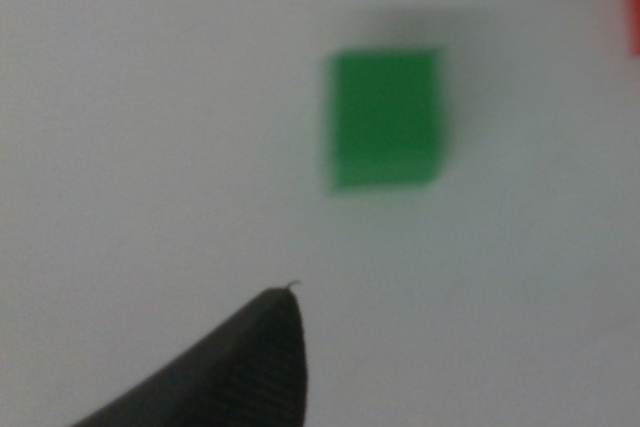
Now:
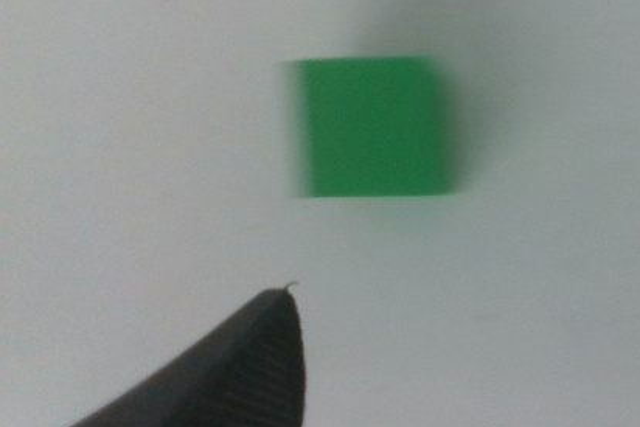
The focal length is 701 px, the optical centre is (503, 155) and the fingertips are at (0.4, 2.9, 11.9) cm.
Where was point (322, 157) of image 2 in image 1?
[348, 140]
